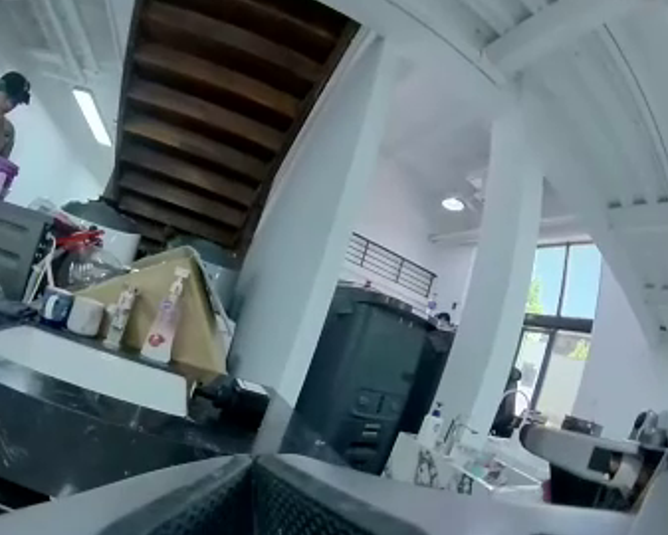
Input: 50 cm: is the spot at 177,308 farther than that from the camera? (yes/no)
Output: Yes.
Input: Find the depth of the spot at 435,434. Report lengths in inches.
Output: About 41.0 in from the camera.
